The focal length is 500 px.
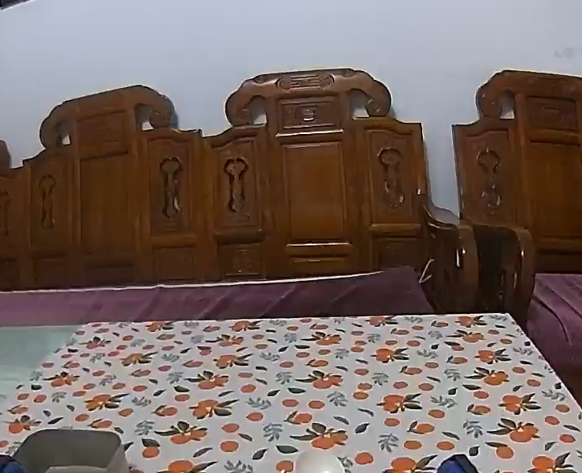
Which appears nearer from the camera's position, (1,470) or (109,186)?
(1,470)

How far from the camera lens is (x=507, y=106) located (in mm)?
1506

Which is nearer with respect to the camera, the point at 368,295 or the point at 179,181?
the point at 368,295

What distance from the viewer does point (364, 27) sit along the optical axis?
153.4 centimetres

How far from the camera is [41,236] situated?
1667mm

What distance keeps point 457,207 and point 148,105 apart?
108.2 centimetres

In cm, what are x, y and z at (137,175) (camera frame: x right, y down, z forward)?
(-51.3, -21.8, 163.3)

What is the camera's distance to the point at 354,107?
5.172 ft

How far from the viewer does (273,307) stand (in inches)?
51.05

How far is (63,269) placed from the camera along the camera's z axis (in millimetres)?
1650

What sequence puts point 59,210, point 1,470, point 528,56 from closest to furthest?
point 1,470 → point 528,56 → point 59,210

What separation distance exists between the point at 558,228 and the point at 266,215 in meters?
0.96

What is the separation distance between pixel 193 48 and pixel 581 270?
1.48 metres

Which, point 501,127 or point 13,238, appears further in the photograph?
point 13,238

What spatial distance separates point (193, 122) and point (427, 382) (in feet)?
4.14

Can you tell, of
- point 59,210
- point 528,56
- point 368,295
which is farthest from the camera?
point 59,210

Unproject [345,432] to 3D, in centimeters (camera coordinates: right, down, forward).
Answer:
(6.9, 23.1, 56.2)

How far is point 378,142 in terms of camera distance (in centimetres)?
154.6

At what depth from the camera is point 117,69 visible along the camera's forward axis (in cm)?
163.4

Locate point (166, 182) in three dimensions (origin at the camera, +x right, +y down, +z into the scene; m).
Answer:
(-0.408, -0.185, 1.620)

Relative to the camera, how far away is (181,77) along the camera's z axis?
1.62 m

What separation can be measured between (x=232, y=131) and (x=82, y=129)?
1.794 ft

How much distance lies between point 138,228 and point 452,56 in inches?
47.21
